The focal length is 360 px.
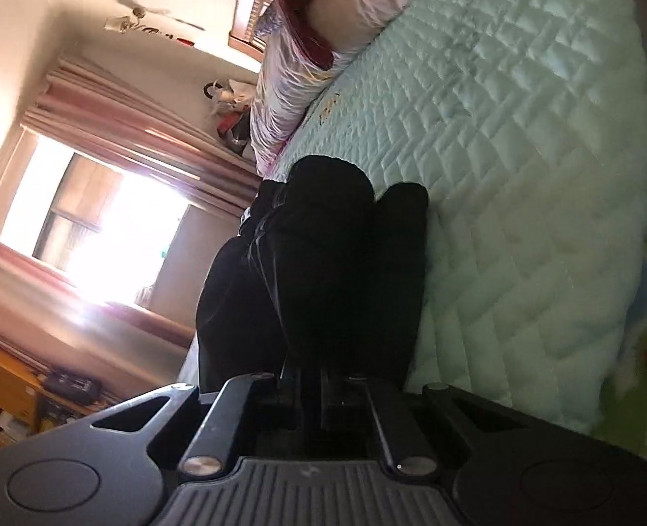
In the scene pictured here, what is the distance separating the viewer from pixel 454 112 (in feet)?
0.62

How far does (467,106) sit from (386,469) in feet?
0.61

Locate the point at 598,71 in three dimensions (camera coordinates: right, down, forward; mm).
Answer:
(101, -71, 92)

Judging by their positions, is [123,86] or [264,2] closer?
[264,2]

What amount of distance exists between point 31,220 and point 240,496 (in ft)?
11.08

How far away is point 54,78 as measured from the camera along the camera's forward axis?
2052 millimetres

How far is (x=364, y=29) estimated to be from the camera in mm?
557

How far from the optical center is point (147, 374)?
2.32 m

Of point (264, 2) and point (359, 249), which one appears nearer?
point (359, 249)

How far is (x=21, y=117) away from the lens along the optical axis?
2.00m

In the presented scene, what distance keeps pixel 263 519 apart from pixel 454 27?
1.049ft

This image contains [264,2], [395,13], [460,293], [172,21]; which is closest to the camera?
[460,293]

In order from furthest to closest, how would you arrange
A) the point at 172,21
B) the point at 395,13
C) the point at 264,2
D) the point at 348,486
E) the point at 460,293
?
the point at 172,21 > the point at 264,2 > the point at 395,13 > the point at 460,293 > the point at 348,486

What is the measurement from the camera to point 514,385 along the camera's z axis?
0.296ft

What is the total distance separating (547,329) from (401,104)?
0.805 ft

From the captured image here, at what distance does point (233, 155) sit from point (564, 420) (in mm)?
2607

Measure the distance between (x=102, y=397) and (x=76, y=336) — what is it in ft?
1.59

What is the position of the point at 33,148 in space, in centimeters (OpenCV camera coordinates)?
(-238.7, -96.6, 222.6)

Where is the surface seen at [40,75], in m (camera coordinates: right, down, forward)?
(-2.229, -1.516, 1.980)

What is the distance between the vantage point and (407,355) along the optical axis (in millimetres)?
122

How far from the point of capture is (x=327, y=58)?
2.179ft

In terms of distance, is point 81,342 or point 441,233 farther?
point 81,342

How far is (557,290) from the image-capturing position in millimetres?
90
